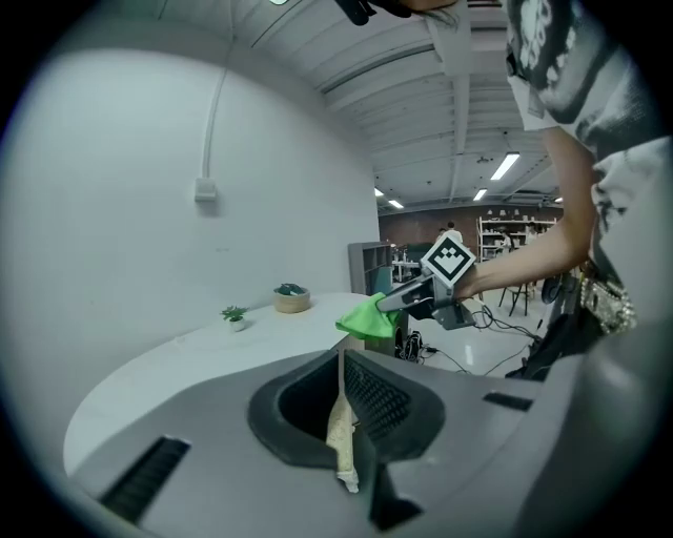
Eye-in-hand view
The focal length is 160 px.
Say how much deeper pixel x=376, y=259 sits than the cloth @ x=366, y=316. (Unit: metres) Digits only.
1.363

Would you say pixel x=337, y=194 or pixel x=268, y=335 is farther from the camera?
pixel x=337, y=194

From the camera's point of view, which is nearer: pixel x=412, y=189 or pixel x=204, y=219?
pixel x=204, y=219

